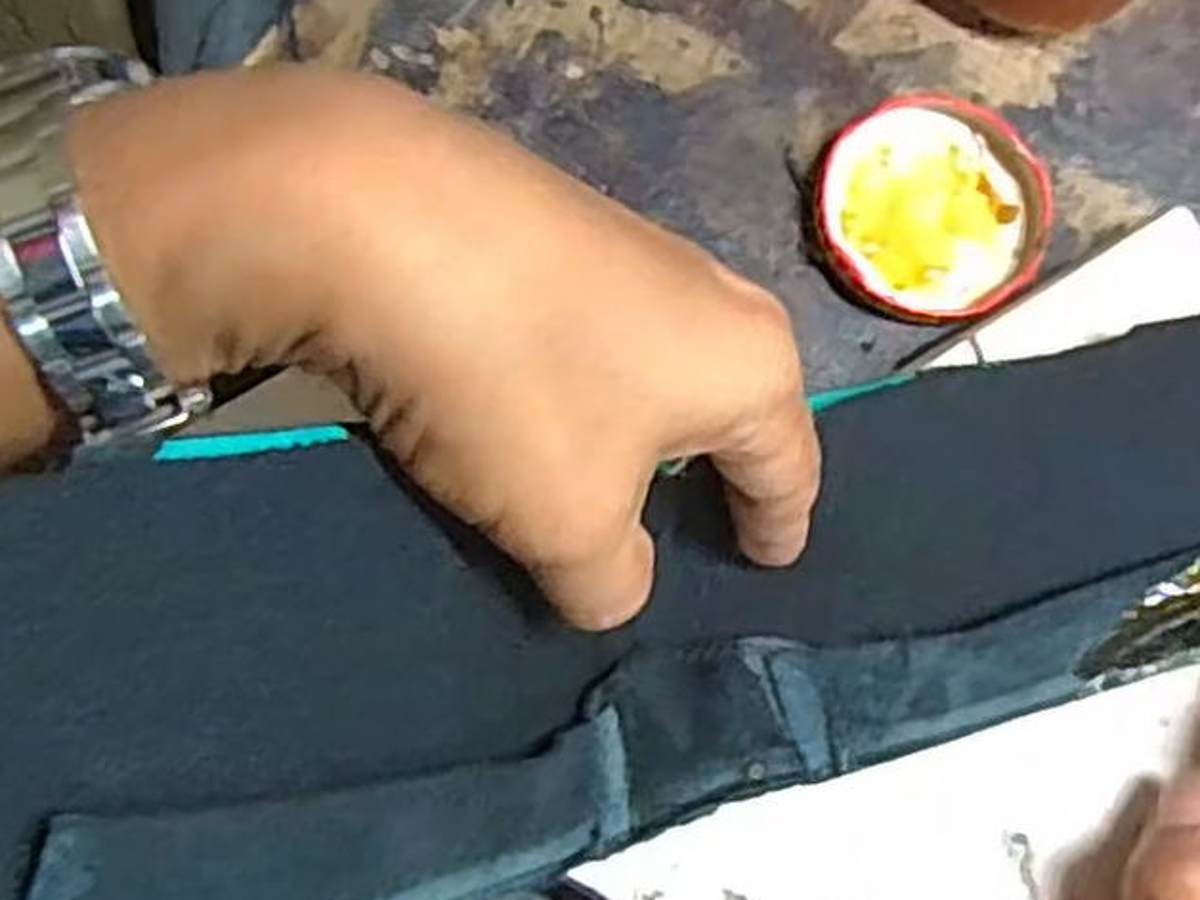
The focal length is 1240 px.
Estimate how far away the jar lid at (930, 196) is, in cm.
32.8
